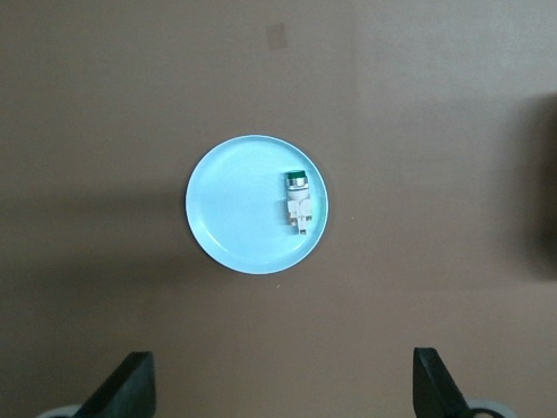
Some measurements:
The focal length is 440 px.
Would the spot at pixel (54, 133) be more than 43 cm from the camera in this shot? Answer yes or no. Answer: Yes
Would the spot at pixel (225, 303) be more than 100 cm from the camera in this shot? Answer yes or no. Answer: No
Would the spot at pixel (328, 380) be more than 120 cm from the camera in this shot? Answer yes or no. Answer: No
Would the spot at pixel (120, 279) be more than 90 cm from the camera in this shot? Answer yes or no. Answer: No
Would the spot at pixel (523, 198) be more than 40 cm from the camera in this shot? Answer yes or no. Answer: Yes
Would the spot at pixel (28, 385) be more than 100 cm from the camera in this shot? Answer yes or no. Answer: No
